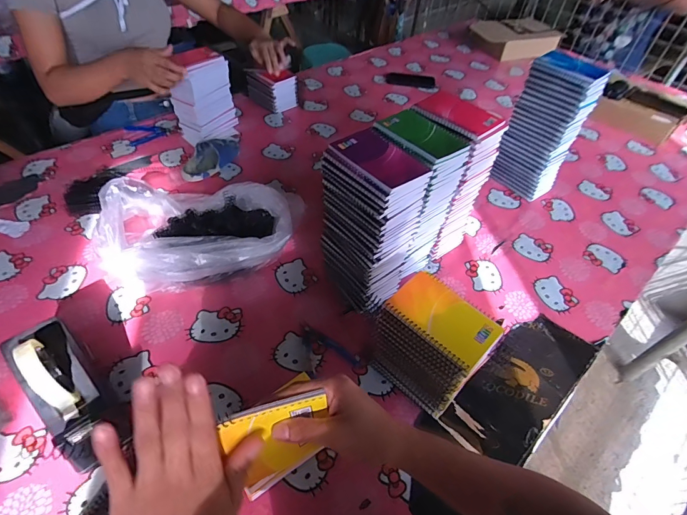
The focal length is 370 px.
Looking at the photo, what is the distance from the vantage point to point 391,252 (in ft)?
1.93

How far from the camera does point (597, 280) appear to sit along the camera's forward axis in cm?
78.9

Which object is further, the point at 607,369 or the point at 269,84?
the point at 607,369

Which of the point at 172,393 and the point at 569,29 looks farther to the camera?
the point at 569,29

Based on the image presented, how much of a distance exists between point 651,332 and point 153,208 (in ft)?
7.80

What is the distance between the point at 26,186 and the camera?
908 mm

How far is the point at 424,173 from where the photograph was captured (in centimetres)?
52.2

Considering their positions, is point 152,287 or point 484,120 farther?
point 152,287

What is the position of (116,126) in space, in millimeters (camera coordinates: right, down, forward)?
(-656, -377, 1111)

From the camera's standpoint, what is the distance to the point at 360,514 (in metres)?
0.47

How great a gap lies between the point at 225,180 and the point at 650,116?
4.213ft

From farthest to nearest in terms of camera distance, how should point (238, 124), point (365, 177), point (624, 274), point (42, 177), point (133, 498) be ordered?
point (238, 124), point (42, 177), point (624, 274), point (365, 177), point (133, 498)

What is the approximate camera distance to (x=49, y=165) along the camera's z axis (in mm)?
965

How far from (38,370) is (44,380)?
16 millimetres

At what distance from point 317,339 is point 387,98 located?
95.9cm

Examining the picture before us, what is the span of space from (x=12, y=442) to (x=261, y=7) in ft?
7.86

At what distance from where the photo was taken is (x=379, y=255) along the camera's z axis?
570mm

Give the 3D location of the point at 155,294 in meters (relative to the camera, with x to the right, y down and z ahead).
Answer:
(-0.351, 0.069, 0.701)

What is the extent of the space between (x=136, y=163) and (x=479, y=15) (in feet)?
6.14

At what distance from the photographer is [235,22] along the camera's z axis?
124.5 cm

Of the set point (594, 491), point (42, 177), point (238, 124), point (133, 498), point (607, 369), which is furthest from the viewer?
point (607, 369)

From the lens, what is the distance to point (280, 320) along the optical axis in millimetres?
671

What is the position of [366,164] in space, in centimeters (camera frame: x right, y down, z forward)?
(3.1, -12.6, 51.1)
